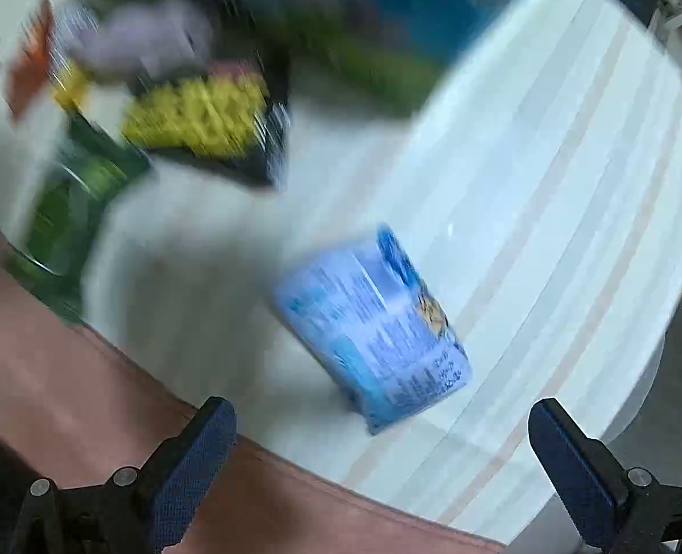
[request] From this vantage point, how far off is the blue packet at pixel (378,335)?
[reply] Approx. 158mm.
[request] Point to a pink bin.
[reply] No pink bin in view.
